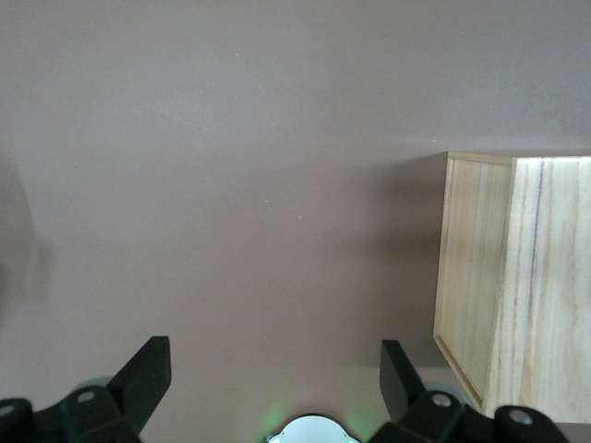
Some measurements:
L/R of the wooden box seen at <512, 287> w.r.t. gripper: Right
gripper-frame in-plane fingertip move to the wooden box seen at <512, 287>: 0.267 metres to the right, then 0.035 metres down
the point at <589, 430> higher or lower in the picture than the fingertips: Lower
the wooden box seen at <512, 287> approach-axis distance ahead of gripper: 0.260 metres
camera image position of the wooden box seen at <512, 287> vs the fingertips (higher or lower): Higher
